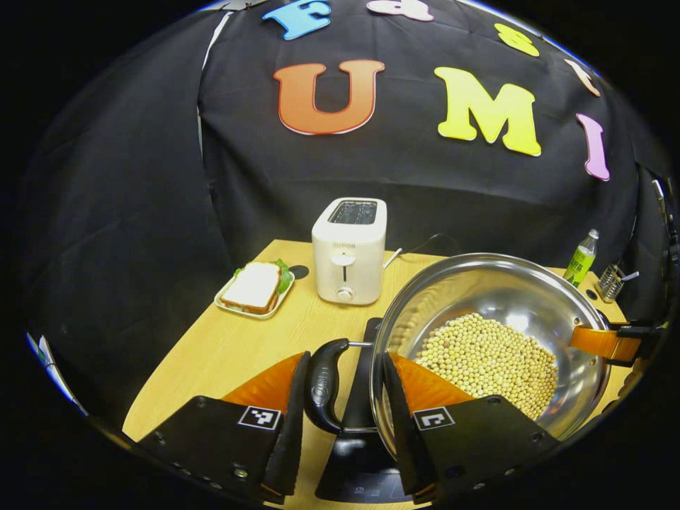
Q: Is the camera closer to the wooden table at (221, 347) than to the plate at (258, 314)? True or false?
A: true
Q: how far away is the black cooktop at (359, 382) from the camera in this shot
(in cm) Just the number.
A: 22.8
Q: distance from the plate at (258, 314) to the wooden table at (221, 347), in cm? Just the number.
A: 9.8
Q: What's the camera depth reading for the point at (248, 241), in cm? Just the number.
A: 72.3
